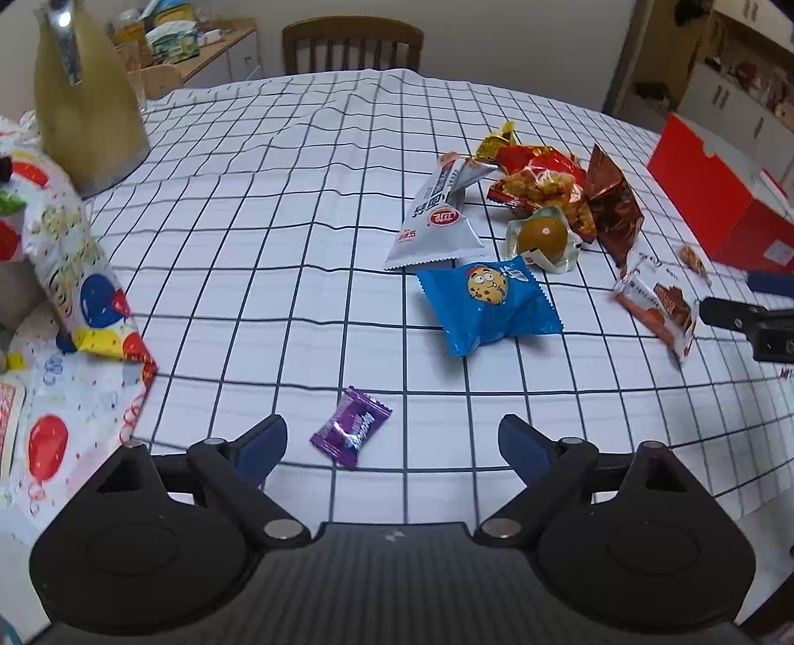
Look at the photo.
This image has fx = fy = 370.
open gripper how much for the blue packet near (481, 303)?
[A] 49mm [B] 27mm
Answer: A
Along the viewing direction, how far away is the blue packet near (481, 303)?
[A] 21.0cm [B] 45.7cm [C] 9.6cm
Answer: A
